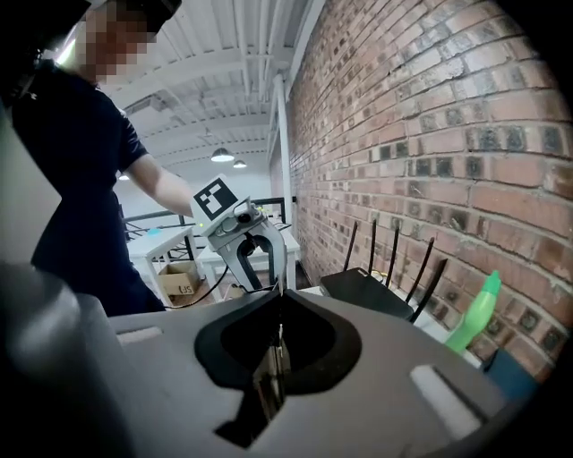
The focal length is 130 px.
Find out if the point at (307, 192) is farther than 60 cm from the camera
=> yes
What distance is the point at (320, 169) from the camera at? Use a full sentence.
=> Relative to the camera, the point at (320, 169) sits at a depth of 89.8 cm.
Figure out whether the point at (299, 217) or the point at (239, 241) is nearer the camera. Use a full sentence.
=> Between the point at (239, 241) and the point at (299, 217), the one more in the foreground is the point at (239, 241).
Guess how far the point at (309, 269) is from the lens. Use a full sentence.
=> The camera sees the point at (309, 269) at a depth of 141.3 cm.
Please verify whether the lens is less than 100 cm from the point at (351, 148).
=> yes
How far off is the point at (166, 290) from whoever took this picture? Use a full sentence.
=> The range from the camera to the point at (166, 290) is 118.1 cm.
